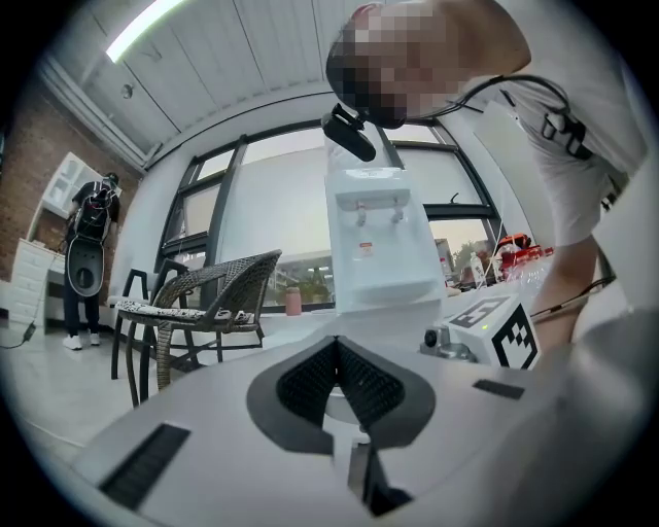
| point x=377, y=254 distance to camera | 0.43 m |
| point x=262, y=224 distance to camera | 1.27 m |
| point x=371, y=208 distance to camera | 0.47 m |
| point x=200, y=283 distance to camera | 0.59 m |
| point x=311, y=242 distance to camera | 1.18 m |
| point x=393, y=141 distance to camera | 1.30 m |
